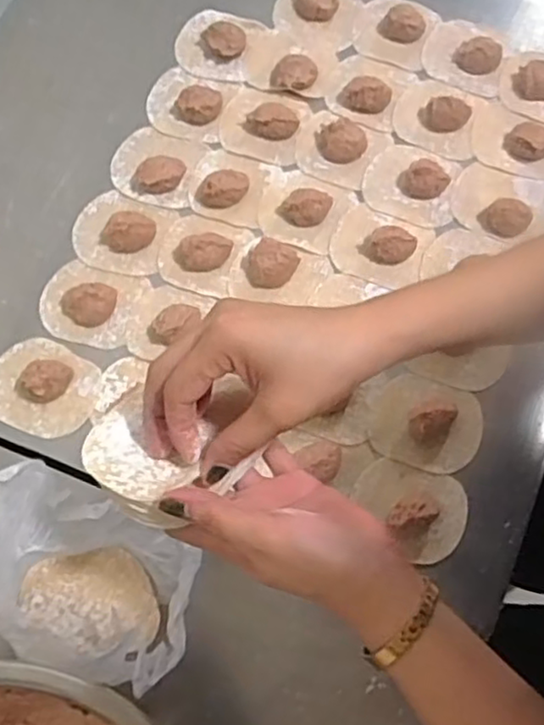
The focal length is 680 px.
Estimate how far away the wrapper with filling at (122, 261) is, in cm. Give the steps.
Opposite edges: (75, 221), (158, 249)
Actual span ≈ 7.5 cm
Span in pixels = √((158 − 75)² + (249 − 221)²) = 88 px
Distance from the camera = focal length × actual span ÷ span in pixels = 680 × 7.5 ÷ 88 = 58.0 cm
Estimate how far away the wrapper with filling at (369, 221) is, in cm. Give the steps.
Opposite edges: (330, 236), (419, 269)
Actual span ≈ 8.2 cm
Span in pixels = √((419 − 330)² + (269 − 236)²) = 95 px
Distance from the camera = focal length × actual span ÷ span in pixels = 680 × 8.2 ÷ 95 = 58.7 cm
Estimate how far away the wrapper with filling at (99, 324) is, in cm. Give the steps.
Opposite edges: (41, 293), (133, 317)
Actual span ≈ 7.8 cm
Span in pixels = √((133 − 41)² + (317 − 293)²) = 95 px
Distance from the camera = focal length × actual span ÷ span in pixels = 680 × 7.8 ÷ 95 = 55.8 cm
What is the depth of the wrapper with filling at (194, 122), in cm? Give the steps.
Opposite edges: (148, 95), (220, 116)
Actual span ≈ 6.9 cm
Span in pixels = √((220 − 148)² + (116 − 95)²) = 75 px
Distance from the camera = focal length × actual span ÷ span in pixels = 680 × 6.9 ÷ 75 = 62.6 cm
